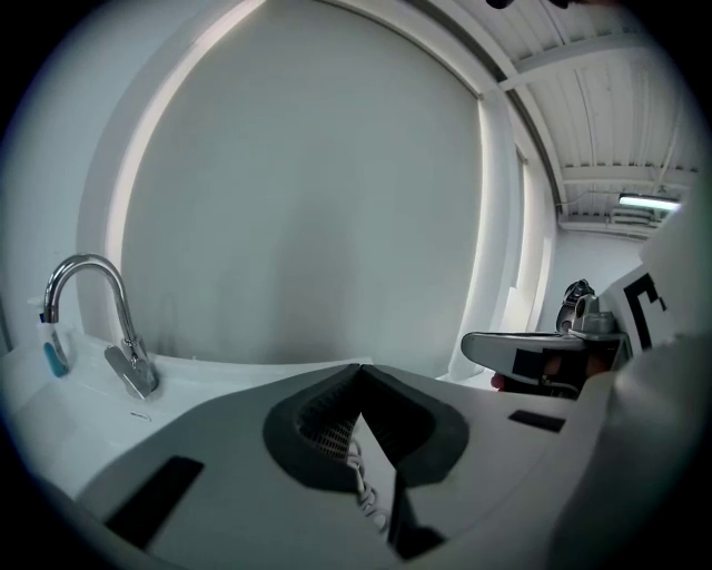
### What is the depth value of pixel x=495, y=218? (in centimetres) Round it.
78cm

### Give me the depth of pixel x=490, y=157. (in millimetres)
755mm

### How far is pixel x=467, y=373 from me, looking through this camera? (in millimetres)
878mm

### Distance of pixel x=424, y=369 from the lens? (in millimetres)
833mm

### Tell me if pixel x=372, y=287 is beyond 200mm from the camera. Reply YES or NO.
YES

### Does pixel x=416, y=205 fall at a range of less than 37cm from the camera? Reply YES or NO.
NO

